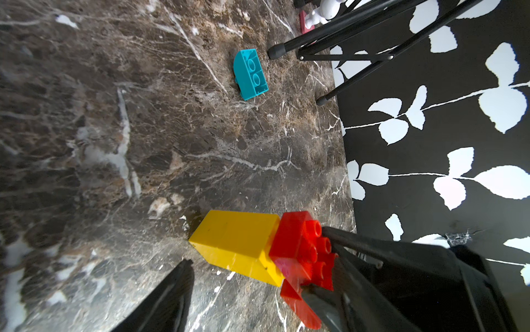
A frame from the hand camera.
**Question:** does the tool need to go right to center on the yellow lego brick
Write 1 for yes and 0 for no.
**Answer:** 0

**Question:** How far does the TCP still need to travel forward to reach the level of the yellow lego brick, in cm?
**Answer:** 3.4 cm.

